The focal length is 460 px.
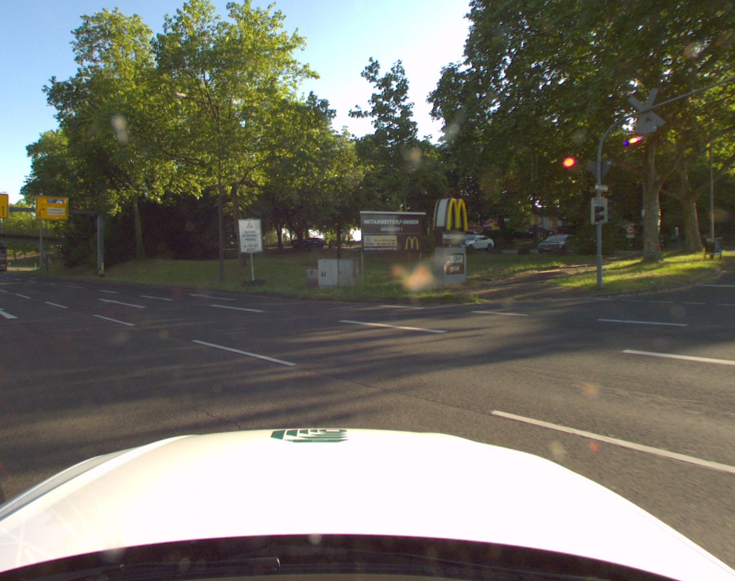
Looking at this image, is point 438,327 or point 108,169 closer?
point 438,327

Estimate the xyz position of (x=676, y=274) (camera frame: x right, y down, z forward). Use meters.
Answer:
(11.51, -0.69, 19.43)

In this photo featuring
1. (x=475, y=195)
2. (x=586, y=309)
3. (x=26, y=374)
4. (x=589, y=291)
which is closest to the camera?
(x=26, y=374)

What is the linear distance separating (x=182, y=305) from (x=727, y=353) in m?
13.8

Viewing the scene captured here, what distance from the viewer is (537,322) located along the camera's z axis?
10.5 m

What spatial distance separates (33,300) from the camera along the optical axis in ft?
57.0

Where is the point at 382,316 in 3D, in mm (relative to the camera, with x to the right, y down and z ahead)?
(289, 628, 12040)

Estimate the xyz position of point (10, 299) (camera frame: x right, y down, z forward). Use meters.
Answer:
(-15.15, 0.45, 17.80)

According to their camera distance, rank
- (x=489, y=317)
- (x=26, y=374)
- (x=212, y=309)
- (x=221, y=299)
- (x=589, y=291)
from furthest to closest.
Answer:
(x=221, y=299), (x=589, y=291), (x=212, y=309), (x=489, y=317), (x=26, y=374)

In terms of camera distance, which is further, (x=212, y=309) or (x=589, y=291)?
(x=589, y=291)

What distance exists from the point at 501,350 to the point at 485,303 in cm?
721

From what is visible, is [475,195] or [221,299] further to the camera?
[475,195]

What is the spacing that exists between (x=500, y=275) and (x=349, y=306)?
8.77 meters

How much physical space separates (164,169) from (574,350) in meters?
33.5

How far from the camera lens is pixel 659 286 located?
16.8 metres

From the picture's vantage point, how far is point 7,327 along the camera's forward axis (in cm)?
1032

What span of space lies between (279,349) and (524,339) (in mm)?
4191

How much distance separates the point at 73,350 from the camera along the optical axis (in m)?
7.58

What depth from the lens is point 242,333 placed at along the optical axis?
9.48 metres

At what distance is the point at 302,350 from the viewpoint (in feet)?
24.8

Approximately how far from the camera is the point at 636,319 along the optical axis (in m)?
10.8

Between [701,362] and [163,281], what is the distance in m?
27.5

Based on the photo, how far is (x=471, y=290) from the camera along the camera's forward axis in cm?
1734
